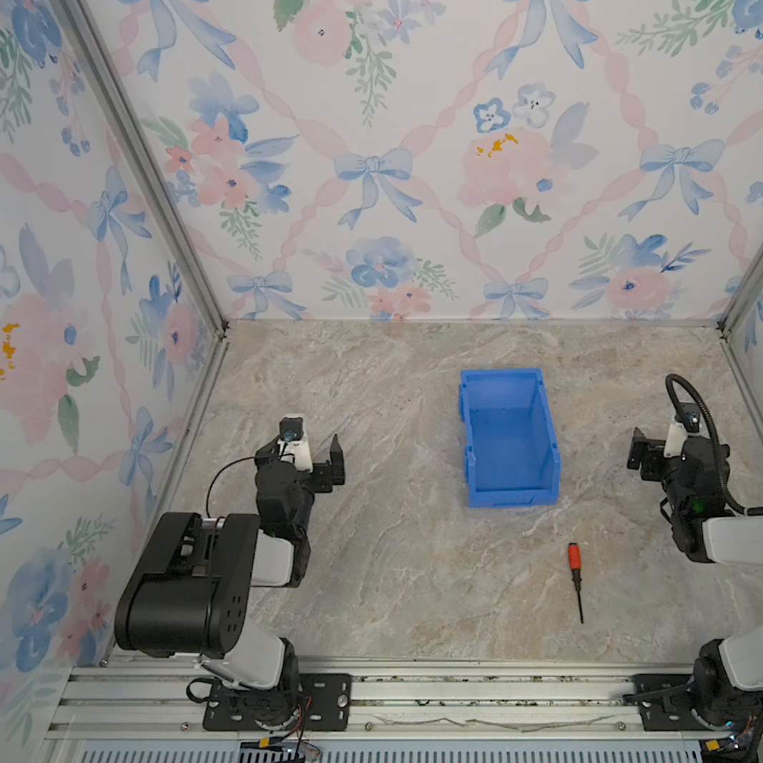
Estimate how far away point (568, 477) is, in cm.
98.5
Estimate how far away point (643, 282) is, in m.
1.182
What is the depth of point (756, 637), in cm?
59.6
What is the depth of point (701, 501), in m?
0.739
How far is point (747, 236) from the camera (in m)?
1.082
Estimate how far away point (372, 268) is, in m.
1.148
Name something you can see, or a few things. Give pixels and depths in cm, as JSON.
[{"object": "blue plastic bin", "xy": [510, 449], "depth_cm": 101.4}]
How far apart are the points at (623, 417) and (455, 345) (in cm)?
38.5
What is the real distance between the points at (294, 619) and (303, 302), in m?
0.678
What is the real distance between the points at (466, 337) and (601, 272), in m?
0.325
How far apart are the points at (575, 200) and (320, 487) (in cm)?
70.5
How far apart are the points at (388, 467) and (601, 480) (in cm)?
39.4
